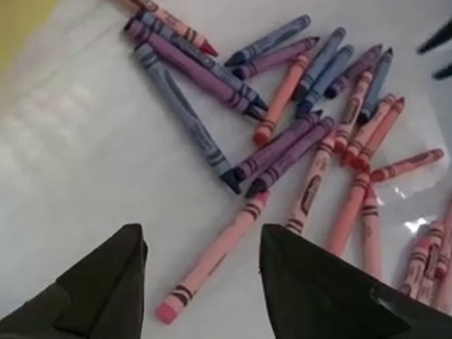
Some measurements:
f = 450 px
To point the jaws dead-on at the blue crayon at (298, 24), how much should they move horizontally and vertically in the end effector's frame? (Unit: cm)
Right 8.4 centimetres, up 4.3 centimetres
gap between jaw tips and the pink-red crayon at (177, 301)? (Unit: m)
0.094 metres
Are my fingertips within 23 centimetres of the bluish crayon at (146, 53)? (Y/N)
Y
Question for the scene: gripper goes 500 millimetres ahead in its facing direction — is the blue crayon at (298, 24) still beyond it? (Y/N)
N
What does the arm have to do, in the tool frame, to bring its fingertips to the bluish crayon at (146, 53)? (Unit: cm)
Left 1.8 centimetres, up 3.1 centimetres, forward 14.6 centimetres
